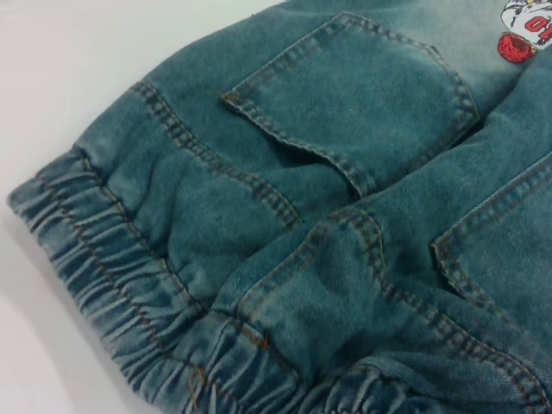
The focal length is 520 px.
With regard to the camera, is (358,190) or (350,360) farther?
(358,190)

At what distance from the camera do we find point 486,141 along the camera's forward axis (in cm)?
29.2

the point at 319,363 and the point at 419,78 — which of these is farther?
the point at 419,78

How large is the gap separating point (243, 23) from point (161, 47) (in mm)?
54

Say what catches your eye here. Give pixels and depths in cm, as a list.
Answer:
- waist (112, 259): 24.7 cm

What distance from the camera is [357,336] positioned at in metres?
0.23

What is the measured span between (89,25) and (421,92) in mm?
216

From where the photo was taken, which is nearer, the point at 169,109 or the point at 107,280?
the point at 107,280

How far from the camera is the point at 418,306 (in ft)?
0.80

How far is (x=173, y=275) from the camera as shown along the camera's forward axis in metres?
0.25

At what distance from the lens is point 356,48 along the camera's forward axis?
1.116 feet

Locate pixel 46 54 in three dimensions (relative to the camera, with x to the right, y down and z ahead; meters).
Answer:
(-0.138, -0.095, 0.326)

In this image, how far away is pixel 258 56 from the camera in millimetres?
325

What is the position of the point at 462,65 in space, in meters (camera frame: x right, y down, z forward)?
(0.126, -0.095, 0.347)

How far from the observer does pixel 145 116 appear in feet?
0.94

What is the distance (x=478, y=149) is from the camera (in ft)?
0.94

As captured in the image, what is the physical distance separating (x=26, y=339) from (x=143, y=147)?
0.356ft

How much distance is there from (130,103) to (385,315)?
0.563ft
